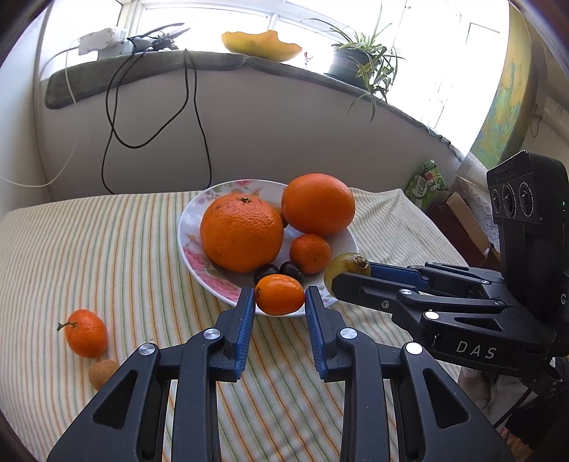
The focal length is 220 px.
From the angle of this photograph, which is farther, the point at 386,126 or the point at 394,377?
the point at 386,126

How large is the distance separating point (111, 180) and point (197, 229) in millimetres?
350

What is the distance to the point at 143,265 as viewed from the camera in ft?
0.574

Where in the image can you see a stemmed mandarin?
(86, 332)

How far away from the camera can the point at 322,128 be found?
0.481 metres

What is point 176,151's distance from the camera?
39.2cm

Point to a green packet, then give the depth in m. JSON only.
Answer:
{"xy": [427, 183], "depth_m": 0.662}

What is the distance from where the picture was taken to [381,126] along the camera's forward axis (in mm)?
528

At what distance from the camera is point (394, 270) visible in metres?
0.142

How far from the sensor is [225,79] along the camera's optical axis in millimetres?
324

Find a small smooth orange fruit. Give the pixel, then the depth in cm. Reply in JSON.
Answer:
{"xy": [280, 294], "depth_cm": 11.1}

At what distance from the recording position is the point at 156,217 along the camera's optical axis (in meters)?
0.222

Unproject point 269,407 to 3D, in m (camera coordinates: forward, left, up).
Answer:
(0.118, 0.008, -0.119)

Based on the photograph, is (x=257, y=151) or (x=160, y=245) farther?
(x=257, y=151)

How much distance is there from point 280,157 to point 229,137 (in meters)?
0.136

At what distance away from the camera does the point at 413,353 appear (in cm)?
6.0

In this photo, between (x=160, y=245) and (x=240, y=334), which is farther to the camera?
(x=160, y=245)

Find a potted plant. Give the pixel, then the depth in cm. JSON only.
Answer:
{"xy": [350, 64], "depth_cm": 40.7}

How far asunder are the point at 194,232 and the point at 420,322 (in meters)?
0.183

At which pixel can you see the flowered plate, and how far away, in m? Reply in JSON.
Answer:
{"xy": [190, 227], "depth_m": 0.188}

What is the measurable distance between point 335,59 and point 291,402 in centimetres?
68.4

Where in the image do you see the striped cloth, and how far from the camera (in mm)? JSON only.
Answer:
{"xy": [107, 256], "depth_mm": 165}

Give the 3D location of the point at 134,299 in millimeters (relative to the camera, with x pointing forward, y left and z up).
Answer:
(150, 123, -54)
